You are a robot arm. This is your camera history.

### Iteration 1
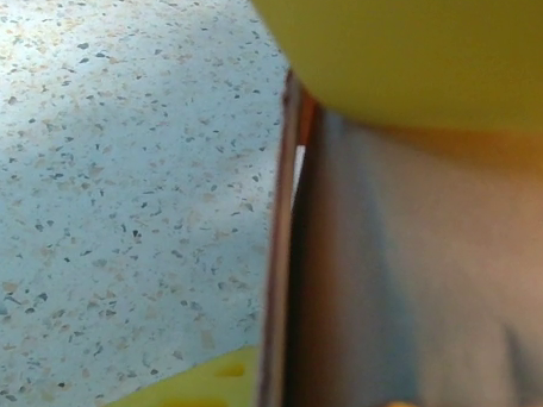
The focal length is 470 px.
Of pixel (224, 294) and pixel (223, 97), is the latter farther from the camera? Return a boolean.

True

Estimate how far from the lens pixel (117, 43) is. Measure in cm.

19.0

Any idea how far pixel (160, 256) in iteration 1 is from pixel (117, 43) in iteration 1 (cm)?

10.2


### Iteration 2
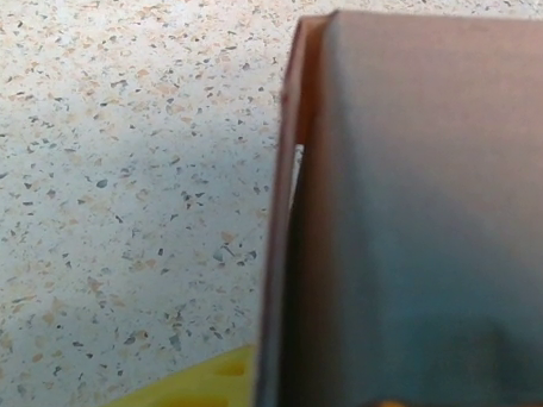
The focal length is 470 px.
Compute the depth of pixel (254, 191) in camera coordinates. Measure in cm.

15.1


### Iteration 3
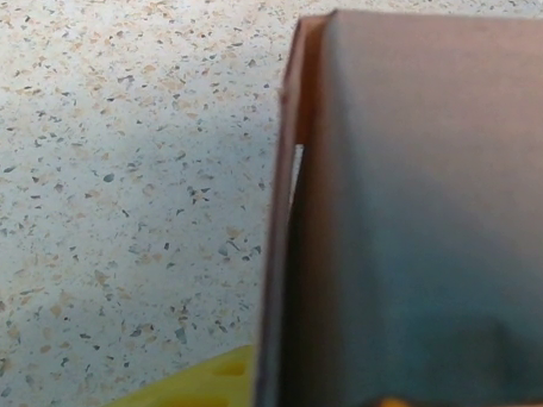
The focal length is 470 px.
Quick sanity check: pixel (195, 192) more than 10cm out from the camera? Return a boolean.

True

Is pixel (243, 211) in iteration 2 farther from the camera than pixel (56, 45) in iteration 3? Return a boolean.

False

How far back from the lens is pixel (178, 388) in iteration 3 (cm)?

7.2


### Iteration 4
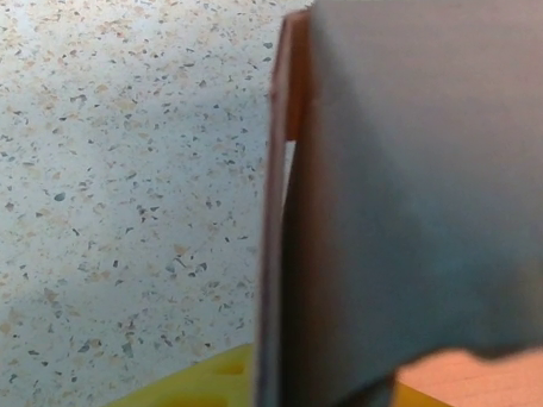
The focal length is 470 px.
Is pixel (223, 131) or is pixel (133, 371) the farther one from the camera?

pixel (223, 131)

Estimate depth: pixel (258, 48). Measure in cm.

20.4

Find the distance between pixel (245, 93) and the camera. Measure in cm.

18.9

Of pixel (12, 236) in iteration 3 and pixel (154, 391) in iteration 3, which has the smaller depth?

pixel (154, 391) in iteration 3

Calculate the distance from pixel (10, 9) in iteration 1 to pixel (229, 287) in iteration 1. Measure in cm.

15.6


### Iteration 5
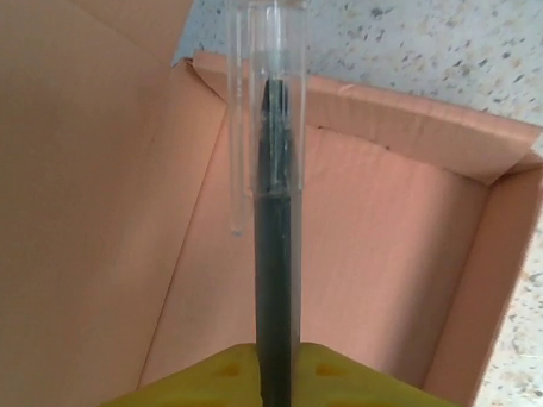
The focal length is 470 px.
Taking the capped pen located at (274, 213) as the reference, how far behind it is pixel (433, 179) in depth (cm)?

8.8

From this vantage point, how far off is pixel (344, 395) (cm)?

7.0

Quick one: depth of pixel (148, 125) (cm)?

13.0

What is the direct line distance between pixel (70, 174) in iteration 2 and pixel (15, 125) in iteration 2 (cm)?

2.9

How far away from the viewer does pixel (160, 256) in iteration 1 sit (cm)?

13.8

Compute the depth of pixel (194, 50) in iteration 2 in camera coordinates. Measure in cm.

18.3

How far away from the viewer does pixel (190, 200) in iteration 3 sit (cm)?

14.8

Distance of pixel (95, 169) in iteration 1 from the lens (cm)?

15.3

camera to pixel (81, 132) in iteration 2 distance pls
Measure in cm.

15.8

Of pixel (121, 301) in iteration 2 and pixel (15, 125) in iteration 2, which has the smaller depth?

pixel (121, 301) in iteration 2

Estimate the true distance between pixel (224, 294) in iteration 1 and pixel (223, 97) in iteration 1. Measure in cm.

8.3

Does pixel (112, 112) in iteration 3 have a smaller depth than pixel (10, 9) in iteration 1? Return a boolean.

True

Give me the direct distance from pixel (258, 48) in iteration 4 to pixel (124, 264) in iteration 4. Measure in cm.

11.3

